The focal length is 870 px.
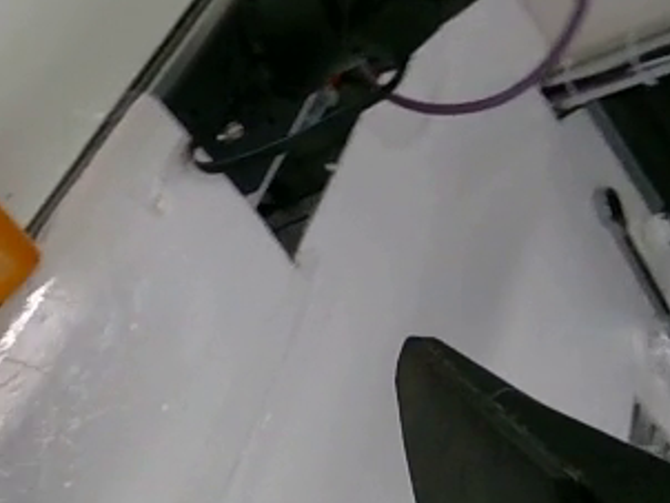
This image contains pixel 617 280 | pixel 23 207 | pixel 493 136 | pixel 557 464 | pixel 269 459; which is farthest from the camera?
pixel 617 280

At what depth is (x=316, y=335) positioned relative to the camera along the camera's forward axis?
19.35 inches

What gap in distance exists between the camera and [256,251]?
46.7 cm

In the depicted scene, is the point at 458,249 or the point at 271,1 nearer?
the point at 271,1

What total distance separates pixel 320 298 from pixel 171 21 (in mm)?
175

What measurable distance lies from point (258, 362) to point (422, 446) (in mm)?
323

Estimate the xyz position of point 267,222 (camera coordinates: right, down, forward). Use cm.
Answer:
(-3.8, -1.6, 48.4)

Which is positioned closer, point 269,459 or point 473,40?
point 269,459

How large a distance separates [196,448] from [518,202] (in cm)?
39.3

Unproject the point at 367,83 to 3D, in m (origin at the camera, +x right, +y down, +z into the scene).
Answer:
(0.016, -0.092, 0.485)

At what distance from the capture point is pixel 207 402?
41.8 cm

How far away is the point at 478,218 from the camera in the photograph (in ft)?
2.171

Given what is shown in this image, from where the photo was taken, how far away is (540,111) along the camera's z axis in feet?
2.574

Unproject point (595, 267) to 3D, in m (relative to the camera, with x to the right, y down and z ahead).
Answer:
(0.223, 0.013, 0.797)

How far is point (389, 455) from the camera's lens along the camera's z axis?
20.40 inches

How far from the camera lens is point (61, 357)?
35.9 cm

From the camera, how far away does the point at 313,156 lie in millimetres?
530

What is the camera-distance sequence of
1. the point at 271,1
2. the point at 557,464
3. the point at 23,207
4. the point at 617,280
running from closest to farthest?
the point at 557,464, the point at 23,207, the point at 271,1, the point at 617,280

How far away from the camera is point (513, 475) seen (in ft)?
0.315

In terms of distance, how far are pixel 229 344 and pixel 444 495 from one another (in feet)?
1.059

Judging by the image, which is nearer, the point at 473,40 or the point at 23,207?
the point at 23,207

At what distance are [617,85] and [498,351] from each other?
0.277m

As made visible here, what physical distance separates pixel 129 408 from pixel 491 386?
0.291m
